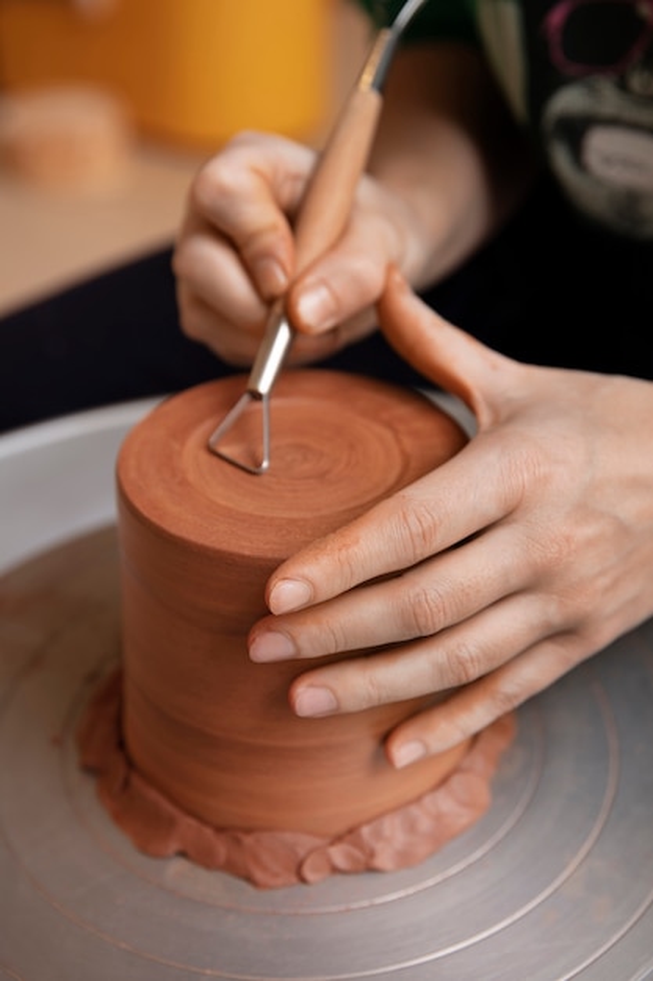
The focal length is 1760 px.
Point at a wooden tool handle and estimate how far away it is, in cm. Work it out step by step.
Position in the image: (337, 177)
Edges: (301, 271), (371, 88)
Apparent size = √((371 - 301)² + (271 - 88)²) = 196 px
True size ≈ 6.1 cm
Depth = focal length × true size / apparent size = 1760 × 6.1 / 196 = 54.8 cm
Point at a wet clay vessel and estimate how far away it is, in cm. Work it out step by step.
Position in the image: (202, 610)
Edges: (240, 380), (263, 883)
Apparent size = √((263 - 240)² + (883 - 380)²) = 504 px
True size ≈ 14.8 cm
Depth = focal length × true size / apparent size = 1760 × 14.8 / 504 = 51.7 cm
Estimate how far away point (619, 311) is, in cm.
68.7
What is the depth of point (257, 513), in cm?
49.7
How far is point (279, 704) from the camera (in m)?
0.496
